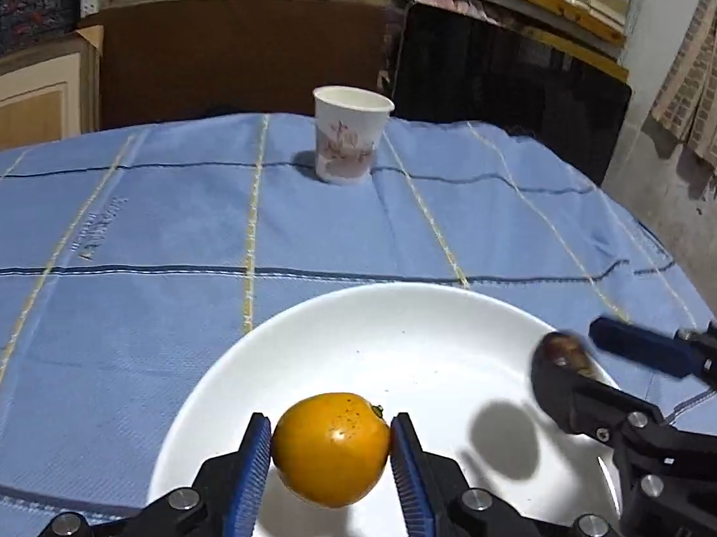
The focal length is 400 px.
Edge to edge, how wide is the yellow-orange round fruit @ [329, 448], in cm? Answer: Approx. 3.4 cm
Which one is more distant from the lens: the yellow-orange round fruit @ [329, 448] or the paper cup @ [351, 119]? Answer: The paper cup
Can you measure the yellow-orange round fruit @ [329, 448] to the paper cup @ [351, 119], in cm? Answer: Approx. 29.4 cm
